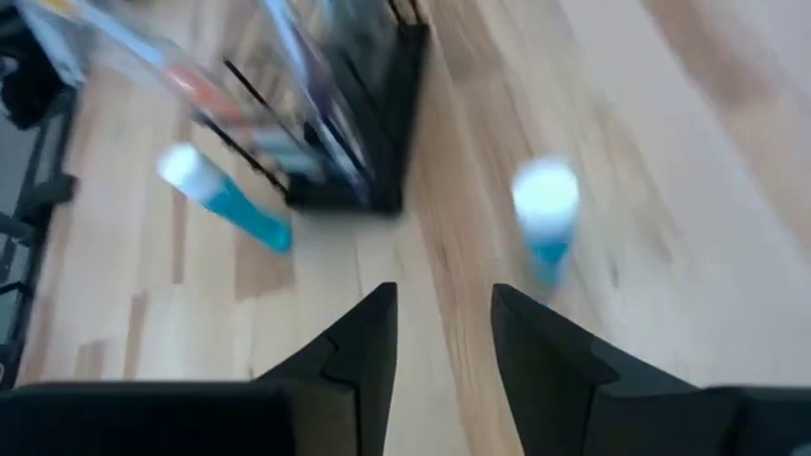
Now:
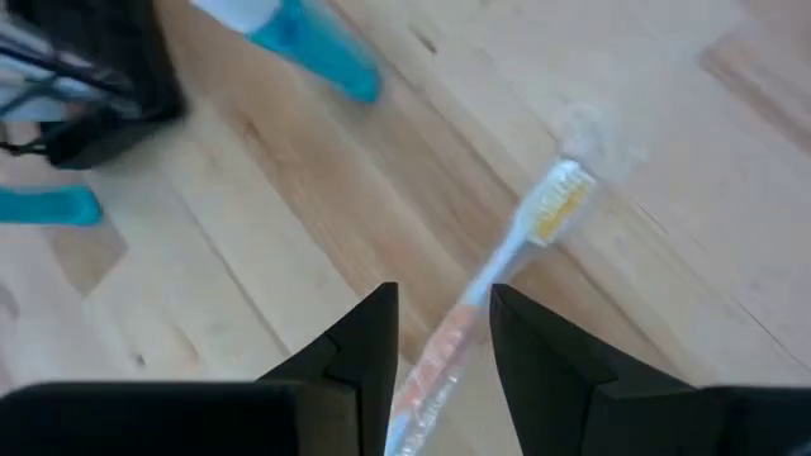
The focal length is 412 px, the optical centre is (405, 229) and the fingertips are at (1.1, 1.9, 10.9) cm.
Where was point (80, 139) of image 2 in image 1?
[309, 194]
